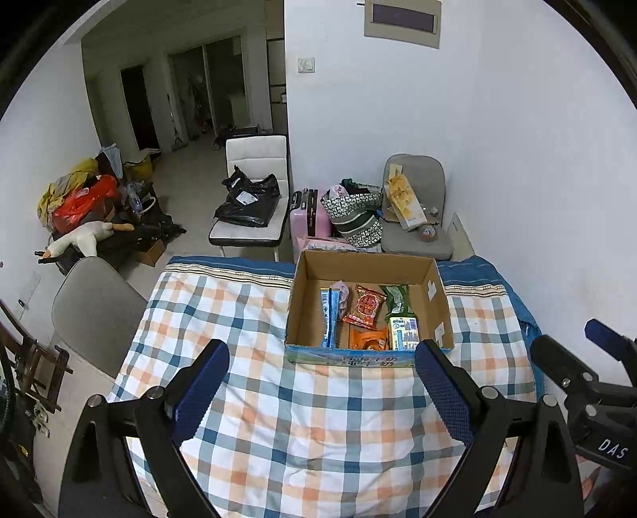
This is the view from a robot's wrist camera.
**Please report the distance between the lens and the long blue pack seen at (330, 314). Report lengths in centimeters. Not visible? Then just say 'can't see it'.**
53.2

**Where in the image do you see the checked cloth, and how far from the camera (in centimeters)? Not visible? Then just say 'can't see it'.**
(278, 418), 42.5 cm

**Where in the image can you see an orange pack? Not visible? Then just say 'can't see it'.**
(368, 339)

